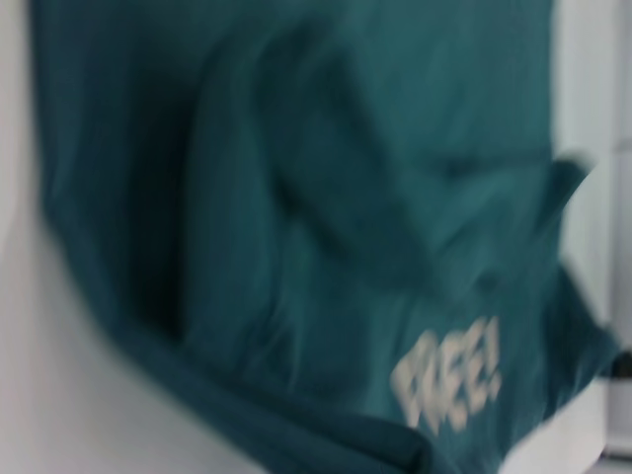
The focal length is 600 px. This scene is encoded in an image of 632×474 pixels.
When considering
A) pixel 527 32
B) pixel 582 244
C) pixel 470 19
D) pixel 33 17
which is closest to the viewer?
pixel 33 17

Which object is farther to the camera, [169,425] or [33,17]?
[169,425]

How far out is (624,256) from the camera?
0.840 m

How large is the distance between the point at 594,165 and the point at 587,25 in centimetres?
17.9

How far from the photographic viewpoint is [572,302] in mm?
665

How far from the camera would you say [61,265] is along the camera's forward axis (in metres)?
0.224

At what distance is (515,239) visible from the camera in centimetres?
51.9

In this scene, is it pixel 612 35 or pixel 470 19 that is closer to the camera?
pixel 470 19

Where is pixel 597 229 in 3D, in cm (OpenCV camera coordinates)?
(38.6, -1.4, 81.2)

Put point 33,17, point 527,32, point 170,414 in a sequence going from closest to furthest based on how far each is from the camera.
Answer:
point 33,17 → point 170,414 → point 527,32

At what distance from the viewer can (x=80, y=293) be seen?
23.0 centimetres

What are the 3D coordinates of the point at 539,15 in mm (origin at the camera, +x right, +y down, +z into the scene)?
(220, -215, 580)

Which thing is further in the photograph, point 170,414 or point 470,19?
point 470,19

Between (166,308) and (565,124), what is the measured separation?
0.566 meters

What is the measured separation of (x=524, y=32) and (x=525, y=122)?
8.0 cm

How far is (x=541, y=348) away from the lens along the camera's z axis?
23.26 inches

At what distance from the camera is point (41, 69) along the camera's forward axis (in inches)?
8.37

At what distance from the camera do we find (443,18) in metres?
0.396

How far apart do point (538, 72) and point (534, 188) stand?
4.46 inches

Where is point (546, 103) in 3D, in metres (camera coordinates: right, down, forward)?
(0.235, -0.136, 0.602)

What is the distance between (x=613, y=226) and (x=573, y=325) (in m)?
0.267

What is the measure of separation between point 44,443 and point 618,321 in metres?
0.811

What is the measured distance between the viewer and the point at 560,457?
636mm
